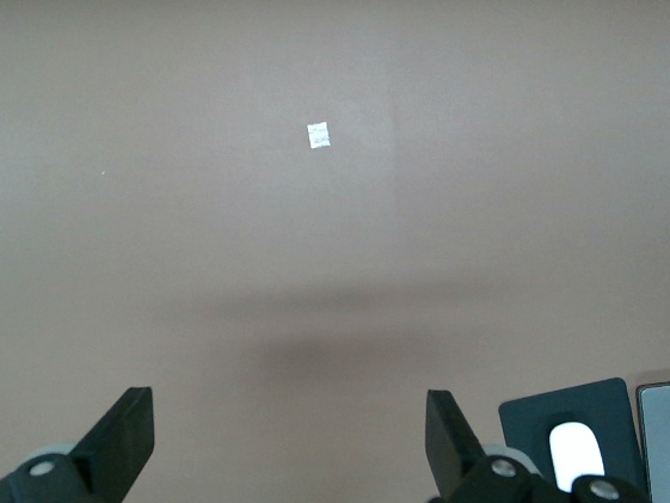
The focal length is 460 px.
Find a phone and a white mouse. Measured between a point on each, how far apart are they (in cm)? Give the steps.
Phone: pixel (668, 405), depth ~ 57.1 cm
White mouse: pixel (575, 452), depth ~ 56.8 cm
Difference across the image ~ 13.0 cm
Depth difference = 57.1 - 56.8 = 0.3 cm
Straight-line distance = sqrt(difference across the image**2 + depth difference**2) = sqrt(13.0**2 + 0.3**2) = 13.0 cm
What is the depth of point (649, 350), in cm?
57.5
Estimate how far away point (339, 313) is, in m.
0.587
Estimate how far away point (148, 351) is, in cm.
59.9
